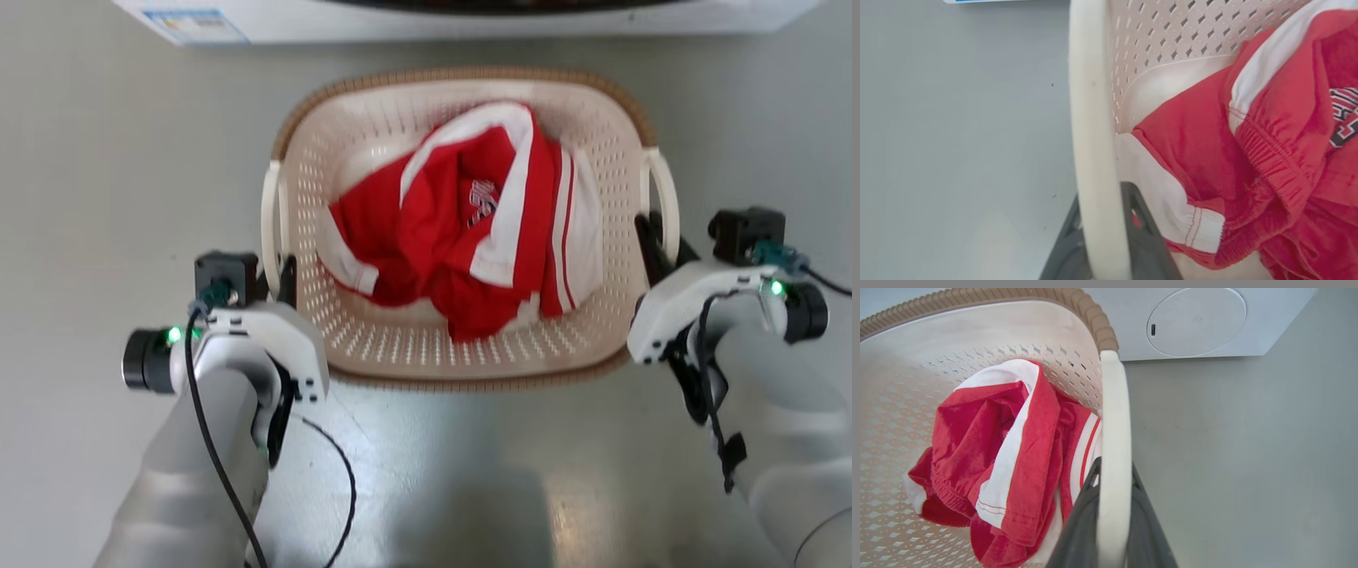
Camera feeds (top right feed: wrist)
the point at (1202, 151) distance from lens: 18.6 centimetres
more distant of the point at (885, 44) / the point at (1189, 214): The point at (885, 44)
the point at (1179, 179) observed depth: 16.1 centimetres
